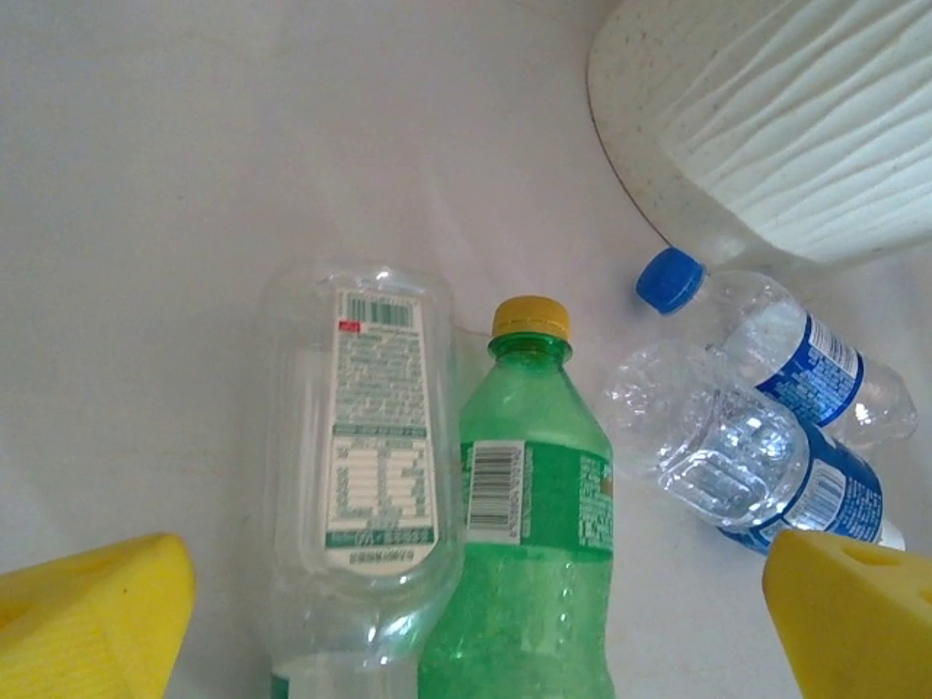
Question: Coming at the green bottle located at (519, 634) from the same side as the blue-capped bottle located at (739, 313): is that the right or left in the camera image?
Answer: right

Question: In Hebrew reading order, which of the green bottle located at (519, 634) or the blue-capped bottle located at (739, 313) would be read first?
Answer: the blue-capped bottle

Question: In pixel coordinates with the origin at the top-left and y increasing downward, which has the smaller y value: the blue-capped bottle located at (739, 313) or the green bottle located at (519, 634)?
Answer: the blue-capped bottle

